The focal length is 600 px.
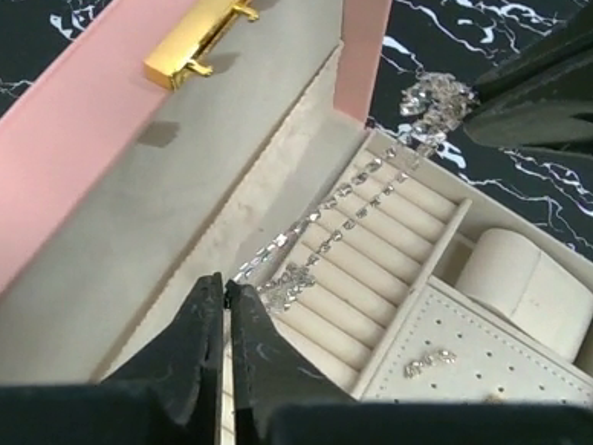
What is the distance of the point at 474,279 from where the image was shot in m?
0.310

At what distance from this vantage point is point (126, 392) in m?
0.035

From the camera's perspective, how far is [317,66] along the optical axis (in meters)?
0.268

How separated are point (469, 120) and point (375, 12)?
11.7cm

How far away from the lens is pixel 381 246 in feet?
1.039

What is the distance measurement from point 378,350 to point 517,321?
0.071m

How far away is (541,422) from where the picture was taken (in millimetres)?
35

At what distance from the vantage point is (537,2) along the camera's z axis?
487 millimetres

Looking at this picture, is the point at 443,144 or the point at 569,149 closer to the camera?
the point at 569,149

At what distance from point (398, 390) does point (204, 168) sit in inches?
5.80

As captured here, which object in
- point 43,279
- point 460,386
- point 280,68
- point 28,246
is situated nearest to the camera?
point 28,246

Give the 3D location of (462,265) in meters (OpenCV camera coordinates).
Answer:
(0.088, 0.023, 0.328)

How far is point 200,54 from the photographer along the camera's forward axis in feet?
0.414

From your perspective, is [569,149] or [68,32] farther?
[68,32]

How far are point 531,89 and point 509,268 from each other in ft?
0.619

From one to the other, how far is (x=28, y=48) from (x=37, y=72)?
21 millimetres

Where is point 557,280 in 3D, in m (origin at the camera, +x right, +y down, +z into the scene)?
(0.131, 0.030, 0.315)

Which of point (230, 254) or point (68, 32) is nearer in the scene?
point (230, 254)

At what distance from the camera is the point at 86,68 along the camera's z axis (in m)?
0.125

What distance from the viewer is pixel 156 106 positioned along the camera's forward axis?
0.123 metres

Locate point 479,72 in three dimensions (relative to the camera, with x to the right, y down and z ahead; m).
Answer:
(0.134, -0.110, 0.453)

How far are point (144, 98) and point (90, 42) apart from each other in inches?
0.79

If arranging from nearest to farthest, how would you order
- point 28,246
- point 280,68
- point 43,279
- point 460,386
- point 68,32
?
1. point 28,246
2. point 43,279
3. point 280,68
4. point 460,386
5. point 68,32
